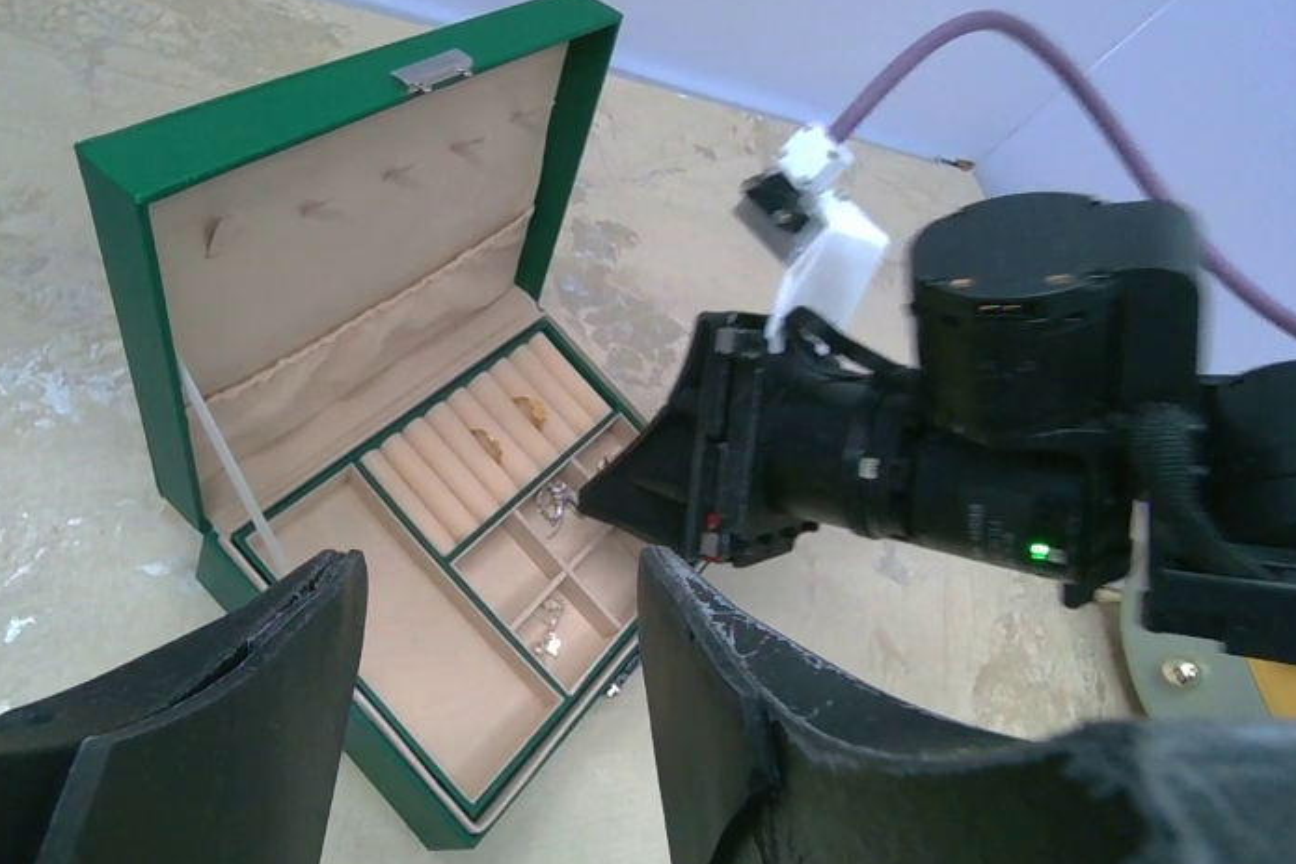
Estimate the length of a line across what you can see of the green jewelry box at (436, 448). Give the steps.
True span ≈ 29.0 cm
Edges: (342, 59), (519, 792)
Span in pixels = √((519 − 342)² + (792 − 59)²) = 754 px
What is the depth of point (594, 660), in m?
0.387
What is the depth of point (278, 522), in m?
0.354
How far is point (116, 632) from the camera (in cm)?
35.5
